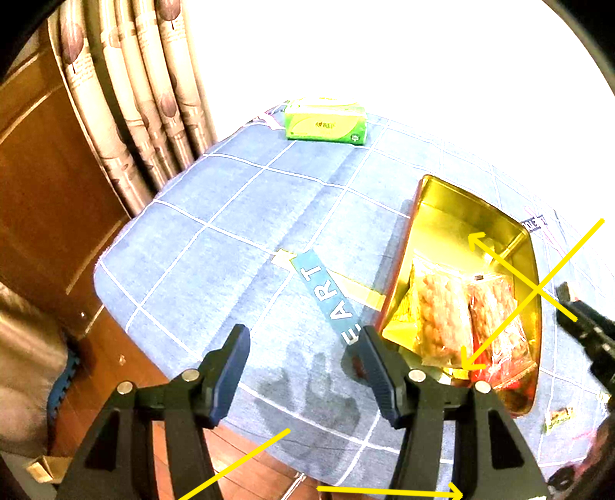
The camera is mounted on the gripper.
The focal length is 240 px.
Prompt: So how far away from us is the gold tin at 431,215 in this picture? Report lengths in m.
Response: Its depth is about 0.270 m.

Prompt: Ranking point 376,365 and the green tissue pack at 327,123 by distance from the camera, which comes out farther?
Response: Probably the green tissue pack at 327,123.

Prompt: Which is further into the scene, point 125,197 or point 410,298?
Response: Looks like point 125,197.

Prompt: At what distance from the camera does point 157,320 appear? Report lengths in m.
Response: About 0.202 m.

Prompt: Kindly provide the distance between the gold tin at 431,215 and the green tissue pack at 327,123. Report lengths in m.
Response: Best guess: 0.217 m.

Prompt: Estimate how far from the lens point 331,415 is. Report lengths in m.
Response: The depth is 0.160 m.

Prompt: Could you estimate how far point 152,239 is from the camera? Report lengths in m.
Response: About 0.257 m from the camera.

